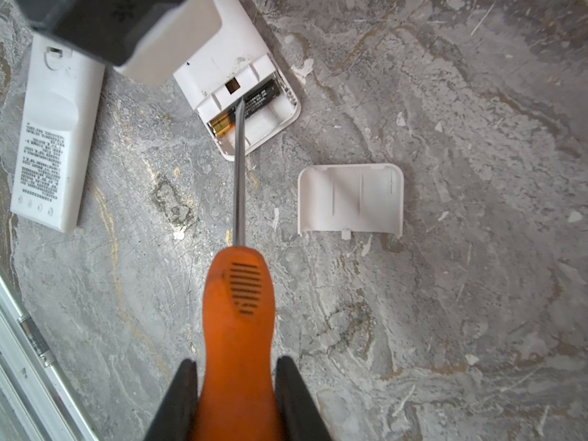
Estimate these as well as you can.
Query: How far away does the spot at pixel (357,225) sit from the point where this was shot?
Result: Roughly 0.190 m.
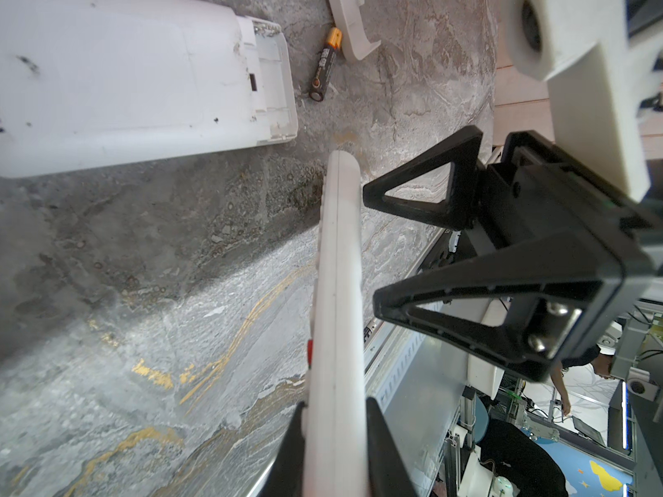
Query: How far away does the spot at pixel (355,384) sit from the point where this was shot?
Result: Roughly 0.077 m.
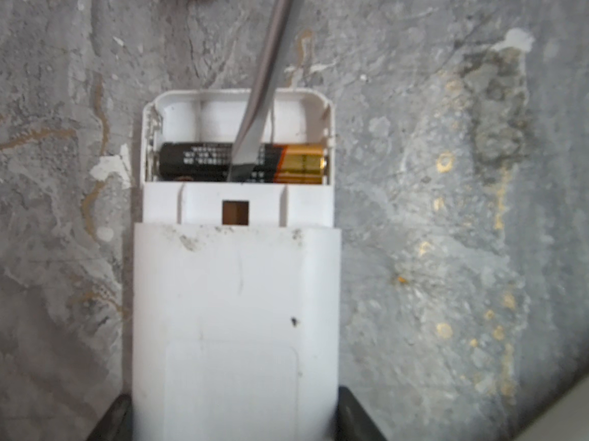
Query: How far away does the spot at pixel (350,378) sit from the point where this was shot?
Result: Roughly 0.105 m.
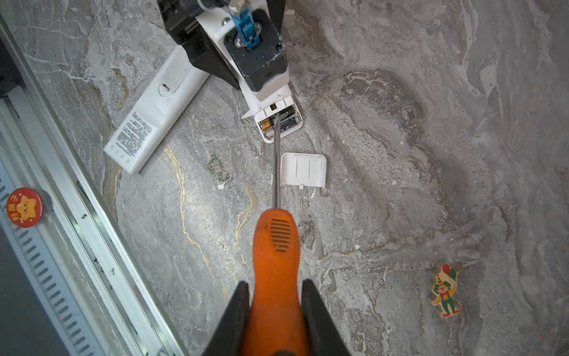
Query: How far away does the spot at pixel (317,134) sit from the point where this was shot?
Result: Roughly 0.260 m.
